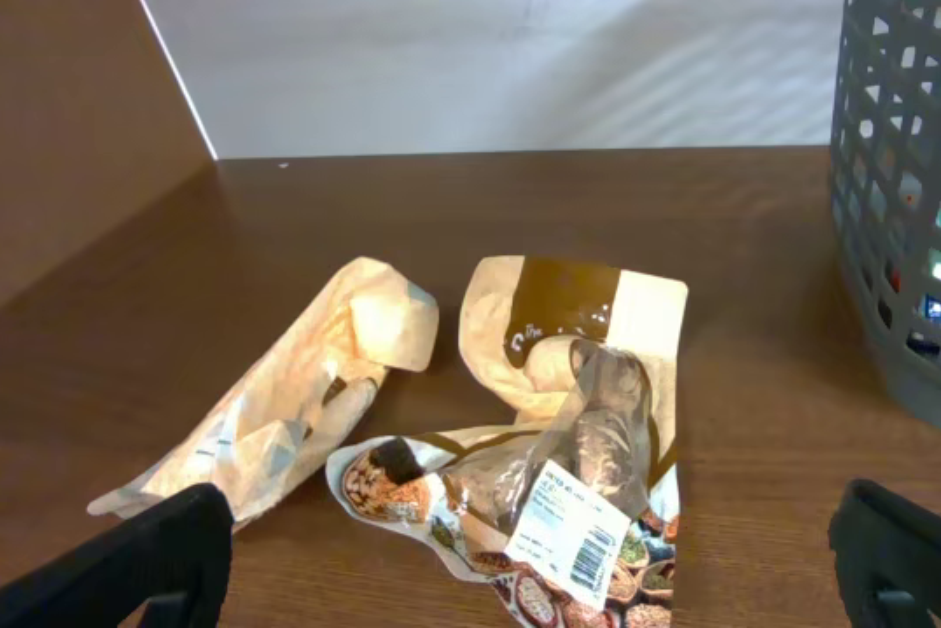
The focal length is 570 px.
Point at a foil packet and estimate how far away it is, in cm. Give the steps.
Pixel: (299, 376)
Edge pixels: (238, 381), (317, 466)
Size in pixels = √((317 - 238)² + (466 - 381)²) = 116 px
True size ≈ 5.9 cm
Distance from the camera = focal length × true size / size in pixels = 570 × 5.9 / 116 = 29.0 cm
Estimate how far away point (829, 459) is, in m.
0.279
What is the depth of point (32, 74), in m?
0.490
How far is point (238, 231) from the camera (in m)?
0.534
